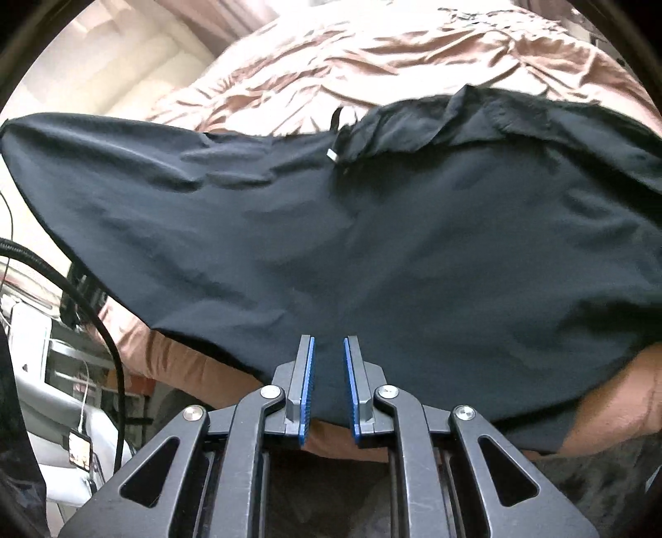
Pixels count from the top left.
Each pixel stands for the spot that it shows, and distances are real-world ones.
**Give me the direct distance from point (425, 174) to point (277, 414). A rough figure will do.**
About 19 centimeters

**Give the 3D distance separating point (248, 111) and point (507, 201). A rough figure will do.**
About 52 centimeters

**How much farther from the camera is point (315, 58) than point (425, 174)? A rough figure will do.**
About 28 centimeters

**Say whether point (507, 201) is located less than 30 centimeters from the camera that shot this. Write 1 for yes and 0 for no.**
1

**What is the distance between the camera and point (277, 414)? A rough figure will do.**
About 7 centimeters

**In this picture, how far from the camera is point (333, 204)? A rough figure will do.**
About 22 centimeters

